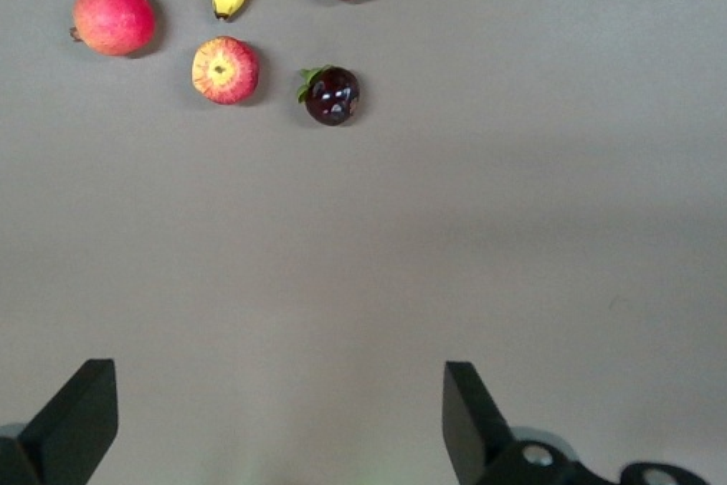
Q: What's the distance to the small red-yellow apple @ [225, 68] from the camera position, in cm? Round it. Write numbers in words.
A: Fifty-six centimetres
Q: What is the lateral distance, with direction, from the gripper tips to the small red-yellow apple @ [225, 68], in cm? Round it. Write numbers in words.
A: Left eight centimetres
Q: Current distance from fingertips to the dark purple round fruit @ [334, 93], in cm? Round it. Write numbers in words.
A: Forty-three centimetres
